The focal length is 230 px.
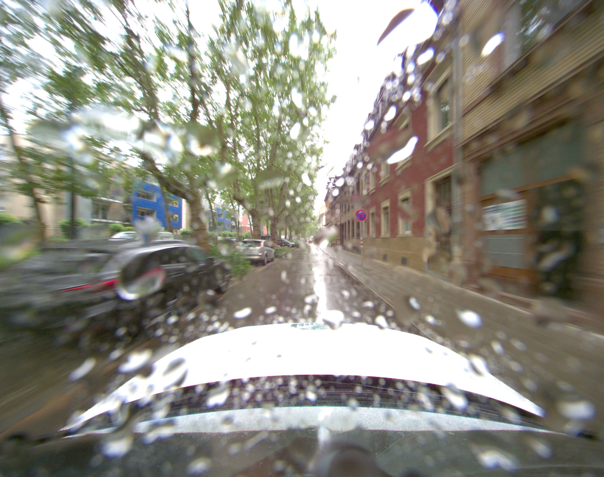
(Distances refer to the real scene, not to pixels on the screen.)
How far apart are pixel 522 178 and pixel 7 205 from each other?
41846 mm

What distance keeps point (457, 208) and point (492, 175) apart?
1179 mm

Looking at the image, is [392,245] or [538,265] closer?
[538,265]

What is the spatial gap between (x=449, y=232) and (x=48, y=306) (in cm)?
910

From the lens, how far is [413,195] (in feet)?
30.8

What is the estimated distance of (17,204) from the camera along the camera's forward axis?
24.6 metres

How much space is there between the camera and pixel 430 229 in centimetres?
817

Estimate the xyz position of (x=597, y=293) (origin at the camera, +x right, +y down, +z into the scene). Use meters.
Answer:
(4.21, 0.81, 3.26)

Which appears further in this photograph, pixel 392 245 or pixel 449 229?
pixel 392 245

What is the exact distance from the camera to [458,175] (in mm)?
6427

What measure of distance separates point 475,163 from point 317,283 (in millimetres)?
5493

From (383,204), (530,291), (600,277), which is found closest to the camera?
(600,277)

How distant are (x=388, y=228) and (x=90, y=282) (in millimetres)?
12541

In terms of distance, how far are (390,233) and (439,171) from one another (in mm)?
4958

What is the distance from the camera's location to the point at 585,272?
11.4 ft

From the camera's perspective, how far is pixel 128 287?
3015 millimetres

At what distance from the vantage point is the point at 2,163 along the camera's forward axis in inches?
360

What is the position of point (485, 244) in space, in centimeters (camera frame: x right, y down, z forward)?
(451, 18, 568)

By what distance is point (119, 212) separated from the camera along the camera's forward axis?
107ft

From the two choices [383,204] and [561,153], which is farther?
[383,204]

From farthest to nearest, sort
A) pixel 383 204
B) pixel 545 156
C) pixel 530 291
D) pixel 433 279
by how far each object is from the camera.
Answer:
pixel 383 204 → pixel 433 279 → pixel 530 291 → pixel 545 156

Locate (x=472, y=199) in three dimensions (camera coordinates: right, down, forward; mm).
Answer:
(4425, -995, 6002)

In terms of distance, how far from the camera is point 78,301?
2.76 metres
